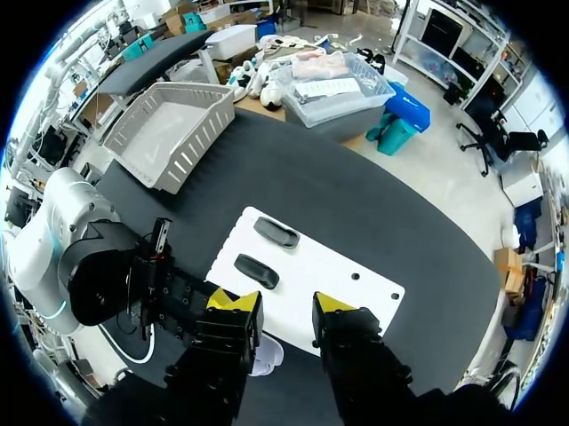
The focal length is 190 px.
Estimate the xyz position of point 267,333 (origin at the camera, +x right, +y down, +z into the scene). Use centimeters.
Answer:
(-3.3, 17.2, 25.4)

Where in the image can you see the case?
(268, 354)

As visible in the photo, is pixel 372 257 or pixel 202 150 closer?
pixel 372 257

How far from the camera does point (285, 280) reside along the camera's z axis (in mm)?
267

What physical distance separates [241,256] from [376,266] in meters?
0.209

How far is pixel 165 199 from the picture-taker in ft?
1.036

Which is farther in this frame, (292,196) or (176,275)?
(292,196)

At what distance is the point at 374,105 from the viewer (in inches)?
19.17

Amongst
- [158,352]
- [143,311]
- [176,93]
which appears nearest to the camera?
[143,311]

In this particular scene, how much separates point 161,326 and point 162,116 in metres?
0.535

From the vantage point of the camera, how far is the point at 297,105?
1.407ft

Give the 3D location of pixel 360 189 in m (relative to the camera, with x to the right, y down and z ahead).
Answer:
(0.125, -0.058, 0.305)

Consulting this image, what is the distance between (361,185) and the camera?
30.6 cm

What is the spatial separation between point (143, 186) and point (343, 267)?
1.446ft

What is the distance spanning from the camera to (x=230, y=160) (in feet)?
1.078

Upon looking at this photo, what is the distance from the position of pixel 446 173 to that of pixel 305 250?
167.4 centimetres

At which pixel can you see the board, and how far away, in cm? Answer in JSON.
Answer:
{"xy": [338, 271], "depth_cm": 26.7}

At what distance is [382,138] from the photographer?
3.618ft

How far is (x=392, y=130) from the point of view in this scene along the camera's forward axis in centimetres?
96.1
